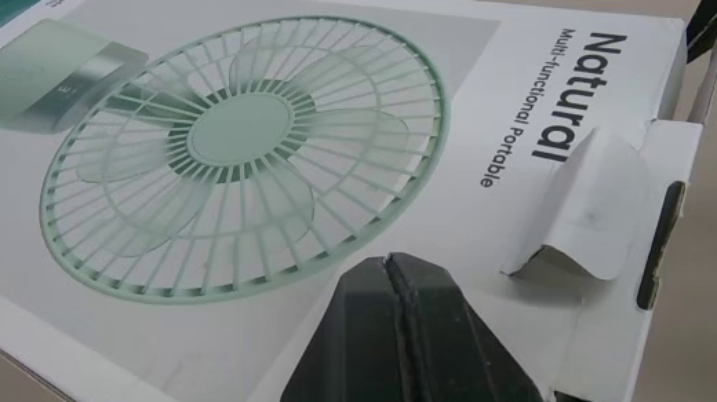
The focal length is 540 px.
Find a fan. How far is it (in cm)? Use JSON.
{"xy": [265, 147], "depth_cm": 13.7}
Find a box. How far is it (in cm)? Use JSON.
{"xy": [163, 159], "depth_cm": 14.1}
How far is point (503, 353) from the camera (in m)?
0.069
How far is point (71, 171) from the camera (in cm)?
14.4
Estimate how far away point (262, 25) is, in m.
0.170
